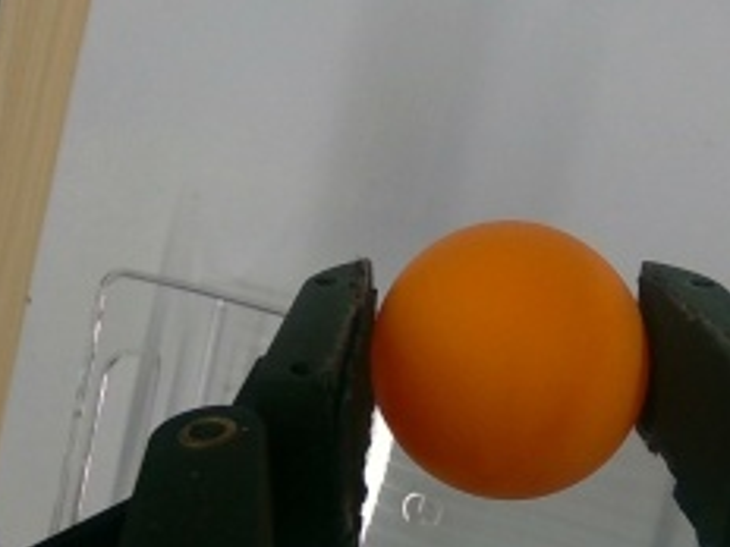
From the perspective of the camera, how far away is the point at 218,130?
14.10 inches

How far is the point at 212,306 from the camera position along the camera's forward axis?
35.6 centimetres

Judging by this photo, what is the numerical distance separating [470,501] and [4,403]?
0.924 feet

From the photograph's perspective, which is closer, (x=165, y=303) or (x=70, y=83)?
(x=165, y=303)

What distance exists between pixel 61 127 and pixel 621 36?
31.3 cm

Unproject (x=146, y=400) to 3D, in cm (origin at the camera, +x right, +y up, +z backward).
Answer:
(-11.2, -6.6, -37.1)

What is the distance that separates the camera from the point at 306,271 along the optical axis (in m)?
0.333

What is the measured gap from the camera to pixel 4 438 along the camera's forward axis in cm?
41.3

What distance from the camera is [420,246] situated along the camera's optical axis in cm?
31.0

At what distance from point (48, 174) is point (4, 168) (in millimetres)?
43

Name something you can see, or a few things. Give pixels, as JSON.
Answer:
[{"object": "orange ball", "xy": [511, 359]}]

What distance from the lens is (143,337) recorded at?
0.374 metres

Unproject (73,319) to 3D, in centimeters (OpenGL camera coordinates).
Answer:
(-15.7, -2.5, -39.4)

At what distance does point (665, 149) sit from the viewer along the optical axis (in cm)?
26.6

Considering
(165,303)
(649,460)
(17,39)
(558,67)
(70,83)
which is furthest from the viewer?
(17,39)

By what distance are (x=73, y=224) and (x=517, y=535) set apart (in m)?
0.285

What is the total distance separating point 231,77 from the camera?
356mm

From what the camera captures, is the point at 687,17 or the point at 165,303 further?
the point at 165,303
